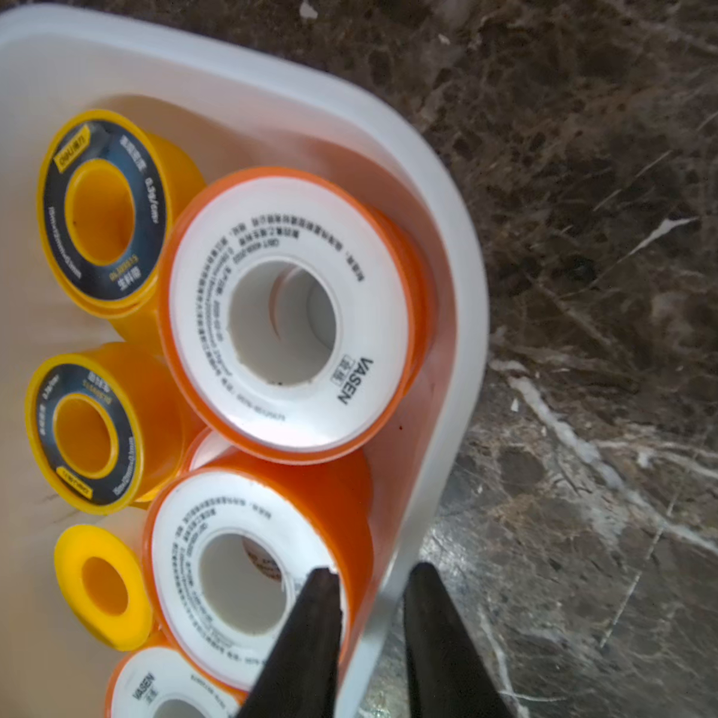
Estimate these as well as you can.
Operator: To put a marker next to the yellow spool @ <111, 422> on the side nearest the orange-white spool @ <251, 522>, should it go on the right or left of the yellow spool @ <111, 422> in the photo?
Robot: Right.
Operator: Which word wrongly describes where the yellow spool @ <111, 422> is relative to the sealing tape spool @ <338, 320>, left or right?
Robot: Right.
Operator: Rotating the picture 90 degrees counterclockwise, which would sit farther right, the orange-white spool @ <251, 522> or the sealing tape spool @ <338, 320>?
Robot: The orange-white spool.
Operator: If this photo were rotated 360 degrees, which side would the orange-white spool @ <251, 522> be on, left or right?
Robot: Left.
